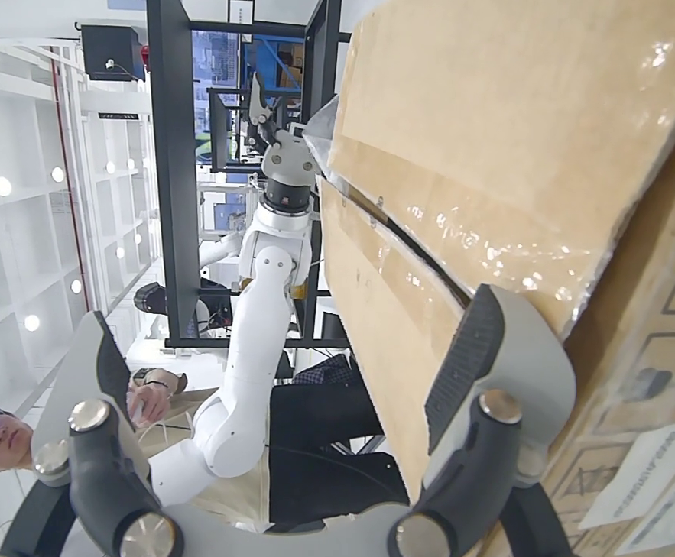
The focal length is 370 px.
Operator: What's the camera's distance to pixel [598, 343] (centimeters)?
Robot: Roughly 9.5 cm.
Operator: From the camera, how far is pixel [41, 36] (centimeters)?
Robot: That's 279.3 cm.
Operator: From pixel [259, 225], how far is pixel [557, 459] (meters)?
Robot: It's about 0.455 m.
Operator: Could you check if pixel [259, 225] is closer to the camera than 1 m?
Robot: Yes
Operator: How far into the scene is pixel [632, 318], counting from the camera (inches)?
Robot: About 3.5 in from the camera.
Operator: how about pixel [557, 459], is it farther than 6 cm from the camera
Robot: Yes
